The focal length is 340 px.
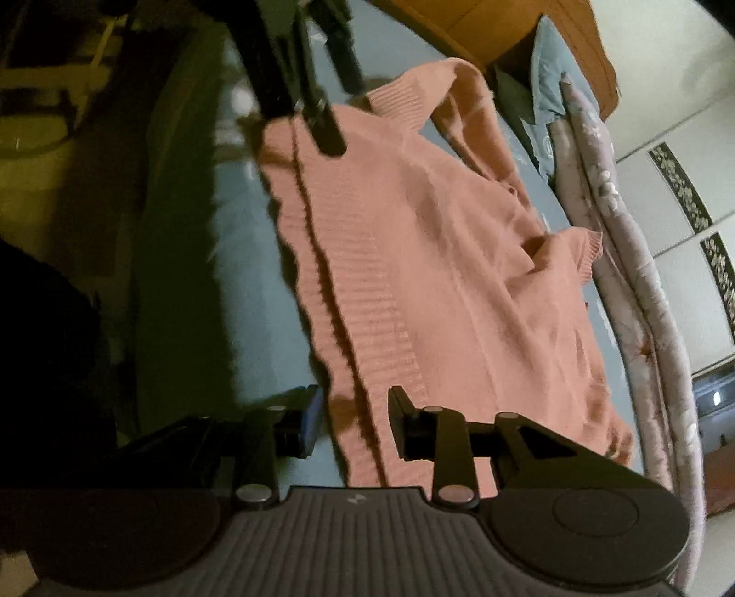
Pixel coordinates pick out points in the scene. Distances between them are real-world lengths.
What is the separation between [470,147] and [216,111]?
1.187 ft

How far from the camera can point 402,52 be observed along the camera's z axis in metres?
0.536

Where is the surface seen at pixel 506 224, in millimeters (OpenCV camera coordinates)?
(179, -111, 378)

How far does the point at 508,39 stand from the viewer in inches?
29.45

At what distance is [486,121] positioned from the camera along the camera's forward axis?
0.396 metres

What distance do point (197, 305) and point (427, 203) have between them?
205 mm

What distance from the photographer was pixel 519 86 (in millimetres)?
835

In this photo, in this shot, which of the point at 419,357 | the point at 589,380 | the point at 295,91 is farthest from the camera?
the point at 589,380

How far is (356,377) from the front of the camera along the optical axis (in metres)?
0.172

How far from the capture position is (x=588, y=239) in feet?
1.447

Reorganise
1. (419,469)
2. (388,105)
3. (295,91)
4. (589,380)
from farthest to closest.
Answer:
(589,380), (388,105), (419,469), (295,91)

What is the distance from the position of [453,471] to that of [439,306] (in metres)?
0.182

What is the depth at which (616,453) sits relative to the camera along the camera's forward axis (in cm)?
32.3

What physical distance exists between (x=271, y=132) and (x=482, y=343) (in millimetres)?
216

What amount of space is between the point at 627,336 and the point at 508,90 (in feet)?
2.742

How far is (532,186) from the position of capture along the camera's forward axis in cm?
67.0

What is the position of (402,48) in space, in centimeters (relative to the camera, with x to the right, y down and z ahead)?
(9.0, -56.3, 55.3)

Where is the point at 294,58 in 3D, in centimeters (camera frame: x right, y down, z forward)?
(-3.0, -11.8, 12.1)

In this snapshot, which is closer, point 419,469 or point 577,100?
point 419,469

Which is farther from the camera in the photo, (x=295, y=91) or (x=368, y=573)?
(x=295, y=91)

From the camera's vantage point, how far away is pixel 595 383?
1.255 ft

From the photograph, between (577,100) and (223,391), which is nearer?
(223,391)

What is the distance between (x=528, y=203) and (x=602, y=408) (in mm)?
306
